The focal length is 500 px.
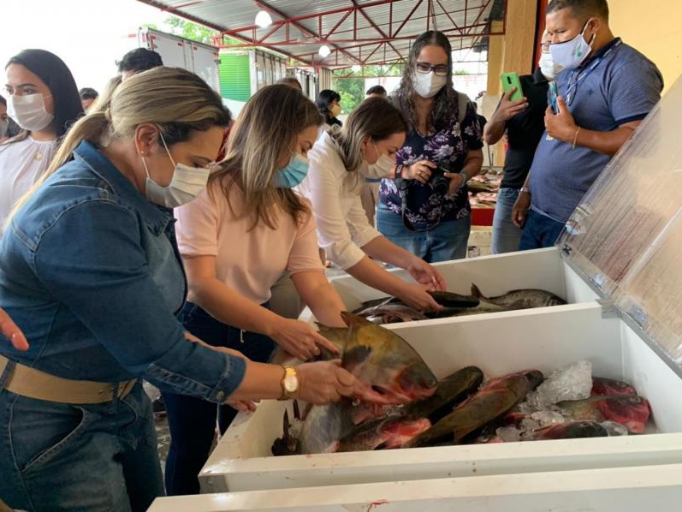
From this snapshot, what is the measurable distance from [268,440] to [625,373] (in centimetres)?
108

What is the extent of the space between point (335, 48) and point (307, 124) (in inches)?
714

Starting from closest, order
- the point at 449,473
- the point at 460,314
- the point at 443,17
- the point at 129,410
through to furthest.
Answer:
the point at 449,473
the point at 129,410
the point at 460,314
the point at 443,17

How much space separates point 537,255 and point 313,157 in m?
1.09

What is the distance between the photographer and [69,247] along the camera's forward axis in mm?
869

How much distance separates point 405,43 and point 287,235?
1958 cm

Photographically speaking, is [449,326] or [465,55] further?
[465,55]

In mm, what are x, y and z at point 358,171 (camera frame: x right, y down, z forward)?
(79, -370, 2186)

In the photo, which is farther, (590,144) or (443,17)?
(443,17)

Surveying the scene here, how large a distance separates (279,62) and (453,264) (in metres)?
14.4

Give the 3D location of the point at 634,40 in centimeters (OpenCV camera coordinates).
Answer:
(222, -163, 377)

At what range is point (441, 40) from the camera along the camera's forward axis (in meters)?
2.71

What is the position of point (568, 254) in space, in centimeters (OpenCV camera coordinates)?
(97, -1, 213)

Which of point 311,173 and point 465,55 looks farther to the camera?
point 465,55

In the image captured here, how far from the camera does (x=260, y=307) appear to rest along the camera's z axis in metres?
1.54

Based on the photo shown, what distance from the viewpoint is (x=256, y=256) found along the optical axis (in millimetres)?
1687

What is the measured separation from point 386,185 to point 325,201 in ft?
2.93

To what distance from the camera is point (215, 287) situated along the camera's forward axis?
1.51 m

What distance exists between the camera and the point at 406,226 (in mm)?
2819

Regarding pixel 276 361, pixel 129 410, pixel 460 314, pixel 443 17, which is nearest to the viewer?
pixel 129 410

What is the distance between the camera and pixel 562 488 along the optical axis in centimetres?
82

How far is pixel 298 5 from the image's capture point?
1116 cm

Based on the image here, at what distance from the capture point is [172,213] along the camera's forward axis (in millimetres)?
1211
